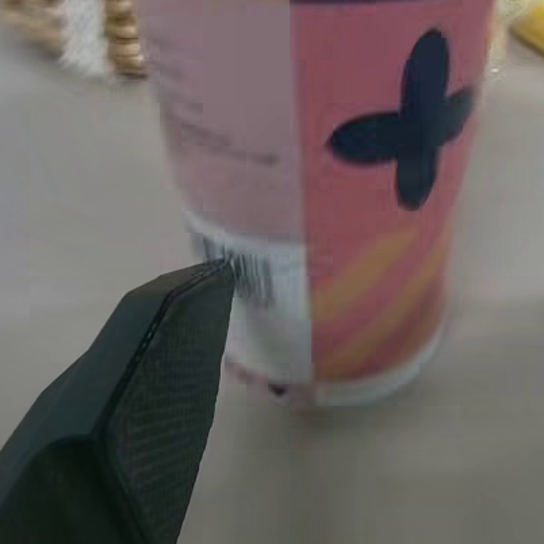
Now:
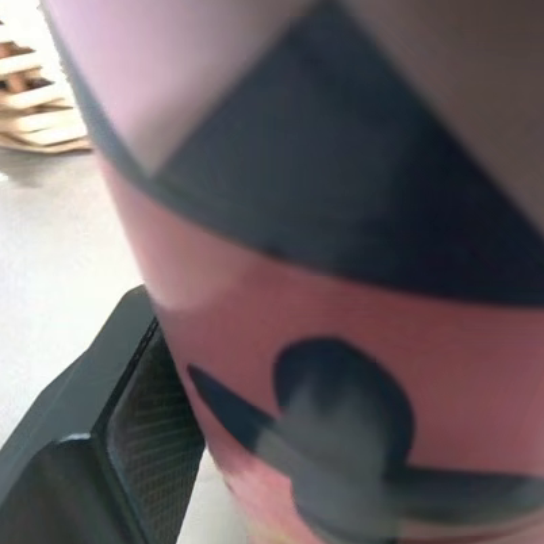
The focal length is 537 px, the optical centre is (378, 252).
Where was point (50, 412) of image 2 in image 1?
on the gripper
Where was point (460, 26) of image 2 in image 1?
out of view
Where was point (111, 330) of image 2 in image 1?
on the gripper
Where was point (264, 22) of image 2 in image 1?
out of view
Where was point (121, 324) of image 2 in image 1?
on the gripper
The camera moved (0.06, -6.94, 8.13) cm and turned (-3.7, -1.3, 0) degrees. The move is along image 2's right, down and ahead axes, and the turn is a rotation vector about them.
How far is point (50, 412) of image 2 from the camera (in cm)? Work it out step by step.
Match in image 1: it moves with the camera, so can't triangulate
Estimated depth ≈ 5.6 cm
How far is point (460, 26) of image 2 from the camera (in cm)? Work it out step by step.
Match in image 1: out of view, so can't triangulate
Estimated depth ≈ 3.1 cm
